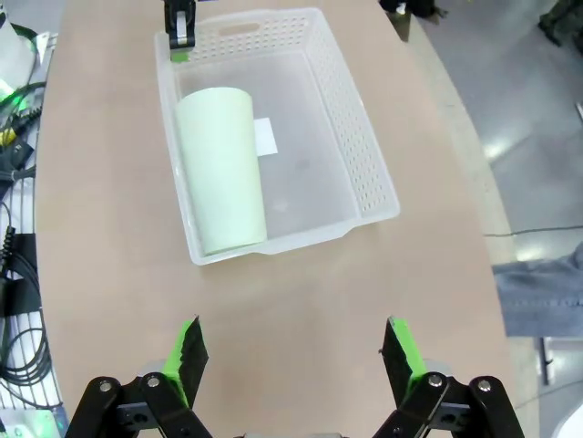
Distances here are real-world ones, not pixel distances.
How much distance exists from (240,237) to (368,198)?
0.520ft

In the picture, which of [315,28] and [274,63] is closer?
[315,28]

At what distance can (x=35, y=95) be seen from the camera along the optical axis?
490 millimetres

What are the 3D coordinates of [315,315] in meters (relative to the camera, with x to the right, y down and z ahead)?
(0.025, 0.094, 0.363)

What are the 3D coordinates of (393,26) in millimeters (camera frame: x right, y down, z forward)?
(599, -1227, 1653)

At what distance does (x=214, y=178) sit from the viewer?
299 millimetres

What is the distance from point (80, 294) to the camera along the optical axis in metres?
0.323

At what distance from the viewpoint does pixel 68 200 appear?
0.343 metres

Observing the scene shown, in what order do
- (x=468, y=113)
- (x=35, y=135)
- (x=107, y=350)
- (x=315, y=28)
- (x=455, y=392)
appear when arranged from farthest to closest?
1. (x=468, y=113)
2. (x=35, y=135)
3. (x=315, y=28)
4. (x=107, y=350)
5. (x=455, y=392)

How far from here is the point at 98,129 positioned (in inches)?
14.50

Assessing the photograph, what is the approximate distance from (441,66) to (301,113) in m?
1.694

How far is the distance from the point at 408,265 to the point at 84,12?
671 millimetres

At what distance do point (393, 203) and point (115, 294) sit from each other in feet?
1.041

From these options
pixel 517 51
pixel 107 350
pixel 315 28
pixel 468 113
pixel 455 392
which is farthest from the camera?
pixel 517 51

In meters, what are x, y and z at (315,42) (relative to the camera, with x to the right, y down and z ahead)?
(0.029, -0.253, 0.394)

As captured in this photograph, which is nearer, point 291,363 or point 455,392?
point 455,392

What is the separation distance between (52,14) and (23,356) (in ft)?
2.656

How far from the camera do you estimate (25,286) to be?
419mm

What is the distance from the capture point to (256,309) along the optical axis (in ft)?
1.161

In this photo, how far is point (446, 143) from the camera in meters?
0.448

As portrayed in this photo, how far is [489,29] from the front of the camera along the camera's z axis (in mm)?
1857

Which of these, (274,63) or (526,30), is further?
(526,30)

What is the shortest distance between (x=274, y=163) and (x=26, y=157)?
1.594 ft
